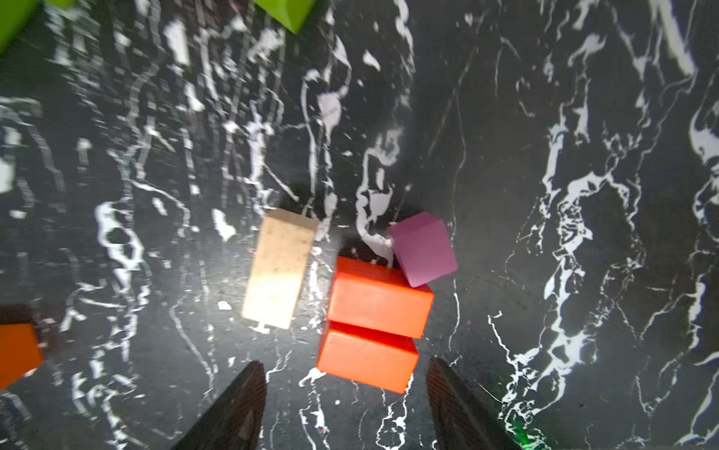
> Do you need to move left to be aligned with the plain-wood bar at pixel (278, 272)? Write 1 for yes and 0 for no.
1
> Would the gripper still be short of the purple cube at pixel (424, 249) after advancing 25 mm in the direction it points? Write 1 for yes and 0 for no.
1
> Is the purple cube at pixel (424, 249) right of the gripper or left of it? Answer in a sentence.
For alignment with the purple cube at pixel (424, 249), the direction of travel is right.
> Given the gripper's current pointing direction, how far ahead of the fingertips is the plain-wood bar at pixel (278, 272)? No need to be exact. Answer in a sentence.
The fingertips would draw even with the plain-wood bar at pixel (278, 272) after a forward move of 5 cm.
